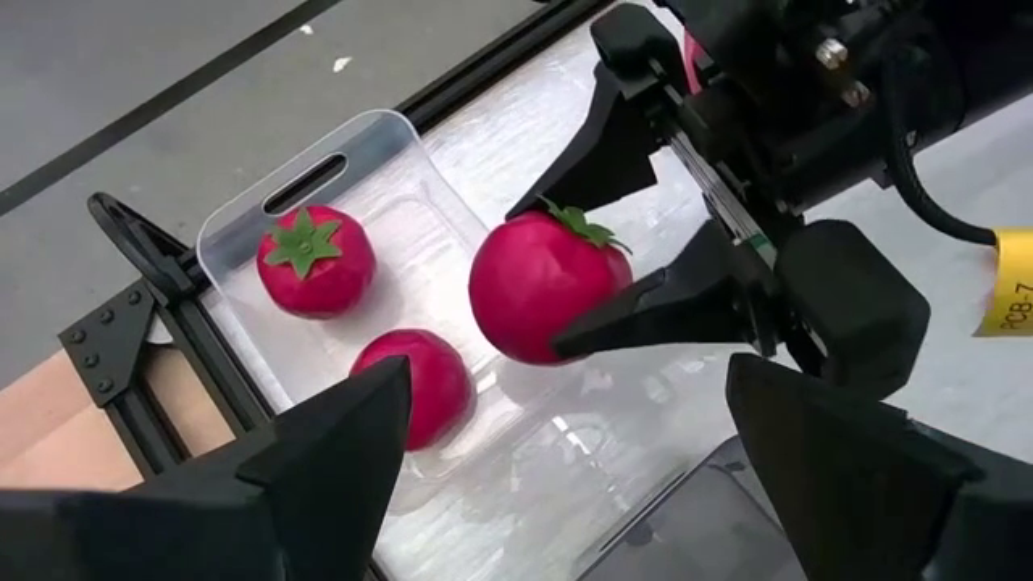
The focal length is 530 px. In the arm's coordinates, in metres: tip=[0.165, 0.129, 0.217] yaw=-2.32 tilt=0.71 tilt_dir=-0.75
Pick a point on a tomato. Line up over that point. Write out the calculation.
Tomato: pixel (551, 271)
Going straight down, the gripper lands at: (536, 457)
Offset right in the image ≈ 0.001 m
Offset up in the image ≈ 0.056 m
Image right, in the arm's axes = (cos(yaw), sin(yaw)) = (cos(-2.32), sin(-2.32)) = (-0.681, -0.732)
Image up, in the arm's axes = (-sin(yaw), cos(yaw)) = (0.732, -0.681)
Move = offset right * image right + offset up * image up = 0.001 * (-0.681, -0.732) + 0.056 * (0.732, -0.681) = (0.040, -0.039) m
Target = tip + move = (0.165, 0.129) + (0.040, -0.039) = (0.205, 0.090) m
Length of the move = sqrt(0.040^2 + (-0.039)^2) = 0.056 m
Lined up before the move (within 0.02 m)? 0.056 >= 0.02, so no
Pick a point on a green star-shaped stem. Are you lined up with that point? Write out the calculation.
Green star-shaped stem: pixel (302, 242)
Going straight down, the gripper lands at: (536, 457)
Offset right in the image ≈ -0.133 m
Offset up in the image ≈ 0.112 m
Image right, in the arm's axes = (cos(yaw), sin(yaw)) = (cos(-2.32), sin(-2.32)) = (-0.681, -0.732)
Image up, in the arm's axes = (-sin(yaw), cos(yaw)) = (0.732, -0.681)
Move = offset right * image right + offset up * image up = -0.133 * (-0.681, -0.732) + 0.112 * (0.732, -0.681) = (0.173, 0.021) m
Target = tip + move = (0.165, 0.129) + (0.173, 0.021) = (0.338, 0.150) m
Length of the move = sqrt(0.173^2 + 0.021^2) = 0.174 m
Lined up (within 0.02 m)? 0.174 >= 0.02, so no
